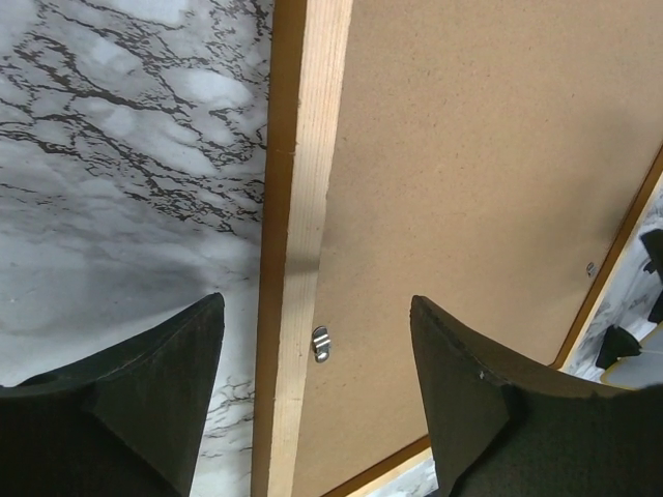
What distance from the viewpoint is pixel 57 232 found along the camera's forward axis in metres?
0.117

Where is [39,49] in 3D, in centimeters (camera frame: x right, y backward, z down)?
(-7.1, -9.7, -4.9)

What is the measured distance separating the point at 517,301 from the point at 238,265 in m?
0.227

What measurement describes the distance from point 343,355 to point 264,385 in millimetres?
45

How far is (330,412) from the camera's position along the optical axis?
0.742 ft

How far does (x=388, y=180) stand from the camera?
174 millimetres

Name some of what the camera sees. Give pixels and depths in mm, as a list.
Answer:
- small metal clip (322, 345): 194 mm

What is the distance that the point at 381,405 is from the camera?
25.5 cm

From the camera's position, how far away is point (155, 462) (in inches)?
3.66

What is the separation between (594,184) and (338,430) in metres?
0.244

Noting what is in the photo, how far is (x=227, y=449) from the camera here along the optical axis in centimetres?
20.4

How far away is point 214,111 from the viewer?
0.126 metres

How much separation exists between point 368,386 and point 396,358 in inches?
0.91

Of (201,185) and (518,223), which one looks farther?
(518,223)

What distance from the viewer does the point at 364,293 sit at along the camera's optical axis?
19.7 centimetres

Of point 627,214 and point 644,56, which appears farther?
point 627,214

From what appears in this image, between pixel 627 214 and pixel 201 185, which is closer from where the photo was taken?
pixel 201 185

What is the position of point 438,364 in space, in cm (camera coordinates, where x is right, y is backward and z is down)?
(2.8, -11.1, 3.1)
